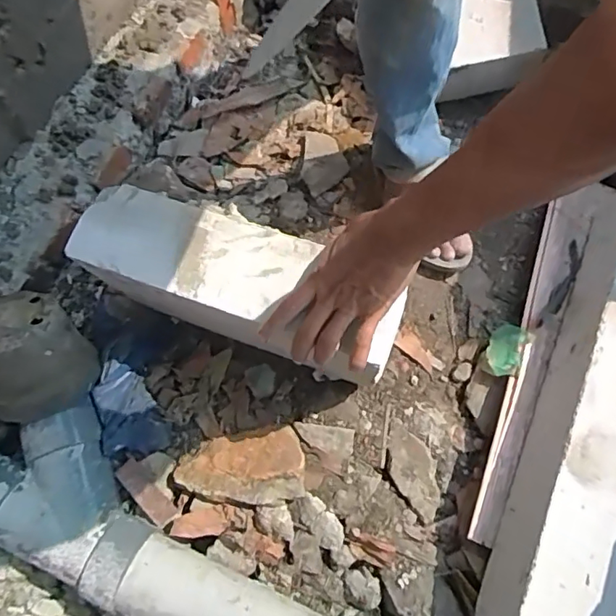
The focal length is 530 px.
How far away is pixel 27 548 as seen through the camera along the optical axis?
1.933 feet

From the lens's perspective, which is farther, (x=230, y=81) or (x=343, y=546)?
(x=230, y=81)

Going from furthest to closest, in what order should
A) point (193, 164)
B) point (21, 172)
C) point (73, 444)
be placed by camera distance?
point (193, 164)
point (21, 172)
point (73, 444)

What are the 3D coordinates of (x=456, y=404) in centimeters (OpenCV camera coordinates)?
(20.1, 13.0, 72.1)

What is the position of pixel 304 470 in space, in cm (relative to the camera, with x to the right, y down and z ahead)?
(-0.5, 20.4, 67.0)

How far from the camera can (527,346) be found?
27.68 inches

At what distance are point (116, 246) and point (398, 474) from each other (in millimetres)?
440

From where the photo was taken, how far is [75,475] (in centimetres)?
61.0

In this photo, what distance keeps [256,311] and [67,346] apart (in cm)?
25.2

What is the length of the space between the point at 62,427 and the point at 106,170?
0.376m

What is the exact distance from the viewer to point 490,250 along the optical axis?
2.594 feet

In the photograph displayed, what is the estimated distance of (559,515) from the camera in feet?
1.850

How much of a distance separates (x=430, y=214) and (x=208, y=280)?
0.812 feet

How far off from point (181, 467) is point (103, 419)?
0.112 meters

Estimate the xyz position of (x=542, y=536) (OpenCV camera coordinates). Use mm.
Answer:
(244, 238, 555)

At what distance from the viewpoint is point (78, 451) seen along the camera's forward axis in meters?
0.621

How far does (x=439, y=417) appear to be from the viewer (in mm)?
712

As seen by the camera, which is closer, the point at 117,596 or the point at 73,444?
the point at 117,596

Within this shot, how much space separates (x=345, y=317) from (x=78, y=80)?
598 mm

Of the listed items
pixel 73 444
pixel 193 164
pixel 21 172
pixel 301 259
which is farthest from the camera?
pixel 193 164

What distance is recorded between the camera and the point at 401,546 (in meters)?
0.653

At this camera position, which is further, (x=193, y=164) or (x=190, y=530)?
(x=193, y=164)

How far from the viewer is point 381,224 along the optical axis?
47.5 centimetres
